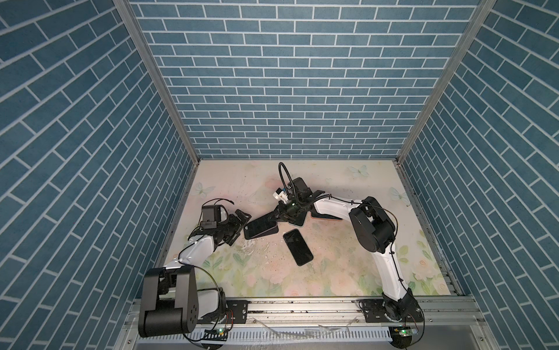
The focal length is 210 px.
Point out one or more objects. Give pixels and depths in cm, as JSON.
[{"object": "black phone face up", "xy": [300, 253], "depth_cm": 88.7}]
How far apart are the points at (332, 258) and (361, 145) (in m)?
0.641
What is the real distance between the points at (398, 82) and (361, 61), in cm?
20.2
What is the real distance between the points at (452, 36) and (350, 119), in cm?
47.1
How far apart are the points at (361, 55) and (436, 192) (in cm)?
68.5
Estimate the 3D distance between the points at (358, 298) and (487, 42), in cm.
101.1
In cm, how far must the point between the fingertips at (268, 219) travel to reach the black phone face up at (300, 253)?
19.3
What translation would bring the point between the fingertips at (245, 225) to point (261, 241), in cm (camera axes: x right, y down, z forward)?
6.6, 7.6, 1.5
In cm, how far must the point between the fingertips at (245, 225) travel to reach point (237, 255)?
12.6
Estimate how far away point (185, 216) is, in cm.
101.2
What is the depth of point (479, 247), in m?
0.751
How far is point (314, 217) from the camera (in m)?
0.989
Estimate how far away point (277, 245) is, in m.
0.912
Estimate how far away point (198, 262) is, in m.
0.533
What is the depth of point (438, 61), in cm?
86.9
